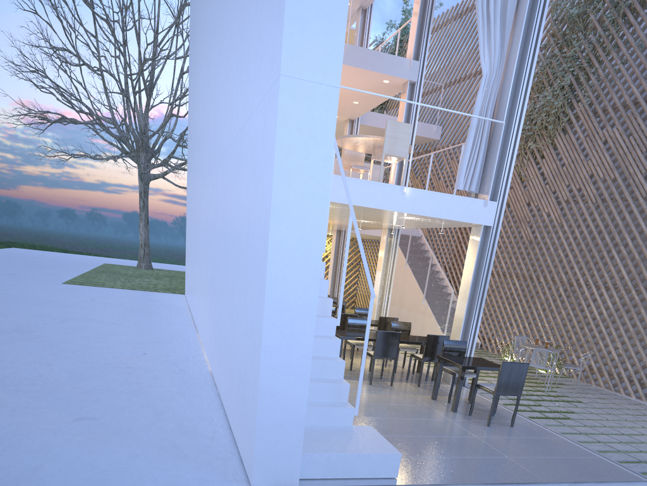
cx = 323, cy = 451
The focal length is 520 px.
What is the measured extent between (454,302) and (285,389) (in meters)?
5.62

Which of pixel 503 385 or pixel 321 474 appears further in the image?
pixel 503 385

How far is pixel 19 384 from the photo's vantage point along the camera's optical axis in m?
3.02

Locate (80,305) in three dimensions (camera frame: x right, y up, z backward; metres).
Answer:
(-2.92, 1.76, -6.25)

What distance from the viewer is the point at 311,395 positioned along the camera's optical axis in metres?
2.57

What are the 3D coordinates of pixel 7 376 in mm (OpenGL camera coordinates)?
(-1907, 456, -3141)

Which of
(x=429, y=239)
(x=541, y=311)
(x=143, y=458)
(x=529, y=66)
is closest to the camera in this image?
(x=143, y=458)

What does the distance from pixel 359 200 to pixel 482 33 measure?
1.37 metres

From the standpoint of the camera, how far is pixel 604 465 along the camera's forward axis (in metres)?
2.81

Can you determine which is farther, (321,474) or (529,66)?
(529,66)

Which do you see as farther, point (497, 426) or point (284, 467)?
point (497, 426)

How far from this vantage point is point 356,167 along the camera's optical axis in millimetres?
4290

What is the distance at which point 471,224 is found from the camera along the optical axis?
400 cm

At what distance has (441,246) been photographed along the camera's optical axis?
7287 millimetres

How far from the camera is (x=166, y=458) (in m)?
2.26

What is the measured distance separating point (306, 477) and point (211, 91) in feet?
11.0

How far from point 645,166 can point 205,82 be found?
12.8 feet

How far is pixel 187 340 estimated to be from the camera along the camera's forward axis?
4912mm

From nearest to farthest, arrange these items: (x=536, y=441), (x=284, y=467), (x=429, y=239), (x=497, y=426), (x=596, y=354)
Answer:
(x=284, y=467)
(x=536, y=441)
(x=497, y=426)
(x=596, y=354)
(x=429, y=239)

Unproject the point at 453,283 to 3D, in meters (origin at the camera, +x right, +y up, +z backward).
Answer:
(1.76, 2.28, -7.06)

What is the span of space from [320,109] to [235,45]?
138cm

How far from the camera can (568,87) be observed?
5.23 metres

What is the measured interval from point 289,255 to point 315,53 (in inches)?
22.8
